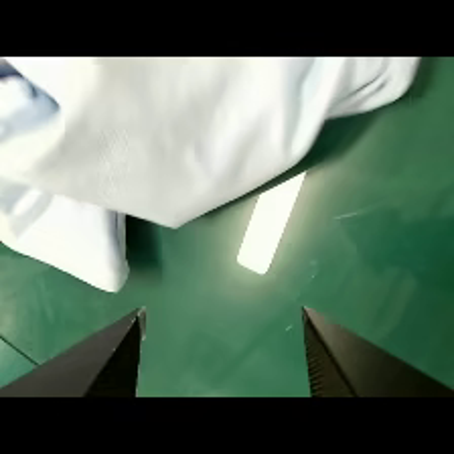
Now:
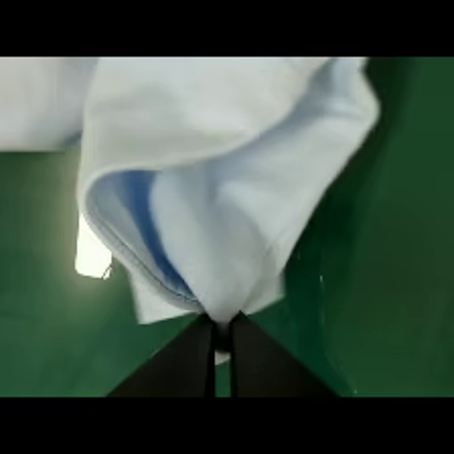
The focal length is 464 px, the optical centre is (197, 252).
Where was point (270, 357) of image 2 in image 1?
on the gripper
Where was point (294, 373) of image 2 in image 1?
on the gripper
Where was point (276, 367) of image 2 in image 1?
on the gripper
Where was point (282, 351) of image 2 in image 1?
on the gripper
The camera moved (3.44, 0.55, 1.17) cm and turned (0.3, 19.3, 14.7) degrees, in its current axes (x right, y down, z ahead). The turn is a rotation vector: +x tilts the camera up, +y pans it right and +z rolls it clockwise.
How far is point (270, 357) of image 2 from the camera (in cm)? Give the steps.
Same point in image 1: it moves with the camera, so can't triangulate
Depth: about 12.7 cm
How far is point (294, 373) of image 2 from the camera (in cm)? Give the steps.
Same point in image 1: it moves with the camera, so can't triangulate
Depth: about 11.7 cm
